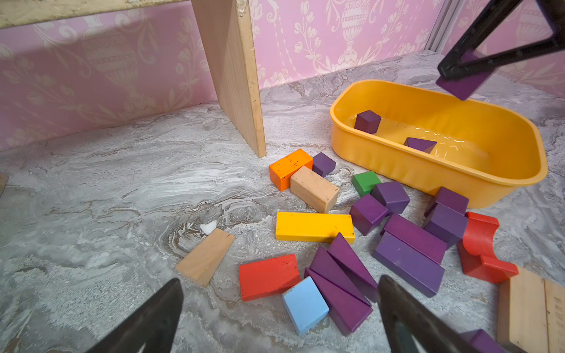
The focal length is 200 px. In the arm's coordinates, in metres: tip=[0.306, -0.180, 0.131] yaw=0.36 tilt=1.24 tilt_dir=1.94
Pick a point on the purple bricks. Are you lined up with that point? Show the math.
Purple bricks: at (339, 275)
Where the gripper would land if lowered straight down: (283, 330)
Gap right in the image ~ 0.053 m
Gap up in the image ~ 0.035 m
Image right, in the arm's axes = (cos(yaw), sin(yaw)) = (cos(0.36), sin(0.36)) = (0.936, 0.352)
Image up, in the arm's axes = (-sin(yaw), cos(yaw)) = (-0.352, 0.936)
Move = gap right * image right + gap up * image up = 0.053 * (0.936, 0.352) + 0.035 * (-0.352, 0.936) = (0.037, 0.051) m
New position = tip + move = (0.306, -0.180) + (0.037, 0.051) = (0.343, -0.129) m
Length of the move = sqrt(0.037**2 + 0.051**2) = 0.063 m
Lined up (within 0.02 m)? 0.063 >= 0.02, so no
